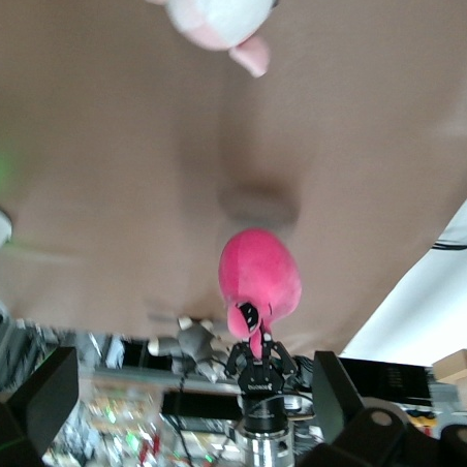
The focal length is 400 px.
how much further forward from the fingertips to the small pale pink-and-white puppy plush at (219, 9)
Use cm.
22.1 centimeters
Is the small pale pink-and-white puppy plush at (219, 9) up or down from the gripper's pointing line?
up
